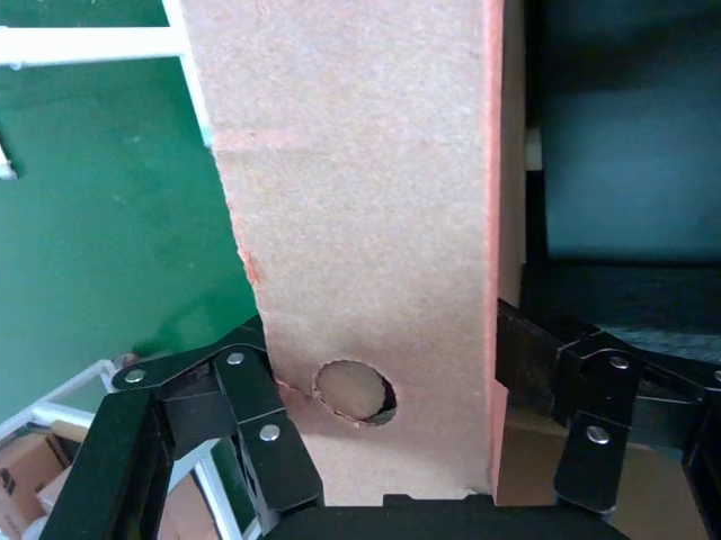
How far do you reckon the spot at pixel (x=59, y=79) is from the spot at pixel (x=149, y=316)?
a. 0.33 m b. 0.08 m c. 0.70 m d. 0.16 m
c
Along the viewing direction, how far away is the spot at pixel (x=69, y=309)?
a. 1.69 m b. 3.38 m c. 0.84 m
a
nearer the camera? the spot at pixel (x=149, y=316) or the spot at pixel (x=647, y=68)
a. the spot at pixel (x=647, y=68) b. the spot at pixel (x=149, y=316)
a
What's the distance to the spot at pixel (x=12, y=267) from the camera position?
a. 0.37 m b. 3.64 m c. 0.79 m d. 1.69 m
d
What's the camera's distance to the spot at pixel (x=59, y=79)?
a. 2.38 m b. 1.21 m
b
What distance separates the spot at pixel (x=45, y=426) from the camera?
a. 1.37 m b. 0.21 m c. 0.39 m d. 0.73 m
a
